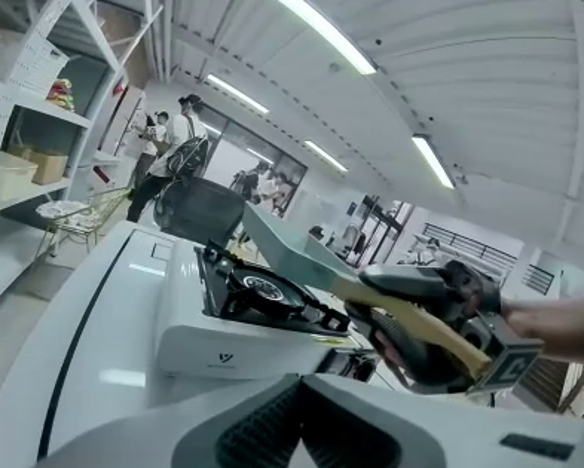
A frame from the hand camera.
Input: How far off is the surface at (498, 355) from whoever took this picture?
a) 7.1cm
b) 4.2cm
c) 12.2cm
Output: c
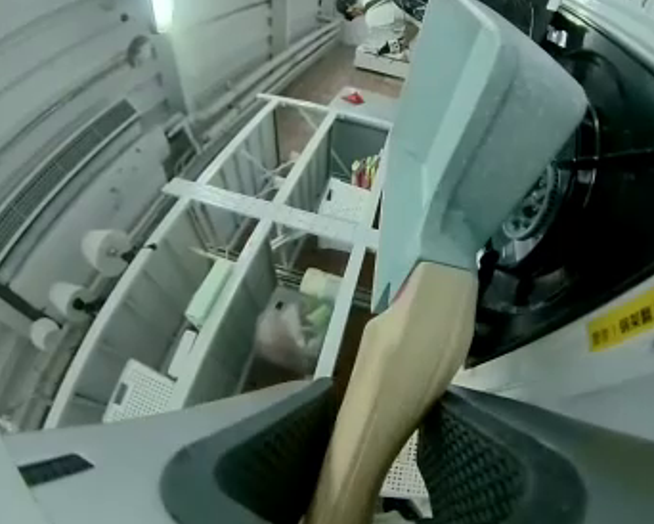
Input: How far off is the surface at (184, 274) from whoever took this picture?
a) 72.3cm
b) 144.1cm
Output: b
